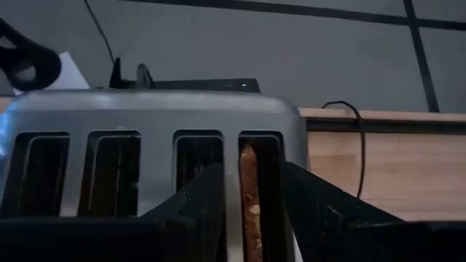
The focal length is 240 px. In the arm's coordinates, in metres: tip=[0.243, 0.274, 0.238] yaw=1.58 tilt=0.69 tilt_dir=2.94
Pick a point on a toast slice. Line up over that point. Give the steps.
Toast slice: at (250, 196)
Going straight down, the gripper lands at: (236, 186)
Gap right in the image ≈ 0.009 m
Gap up in the image ≈ -0.006 m
Image right, in the arm's axes = (cos(yaw), sin(yaw)) = (cos(1.58), sin(1.58)) = (-0.009, 1.000)
Image up, in the arm's axes = (-sin(yaw), cos(yaw)) = (-1.000, -0.009)
Move = gap right × image right + gap up × image up = 0.009 × (-0.009, 1.000) + (-0.006) × (-1.000, -0.009) = (0.006, 0.009) m
Target = tip + move = (0.243, 0.274) + (0.006, 0.009) = (0.249, 0.283) m
Length of the move = √(0.006² + 0.009²) = 0.011 m
Already lined up (within 0.02 m)? 0.011 < 0.02, so yes
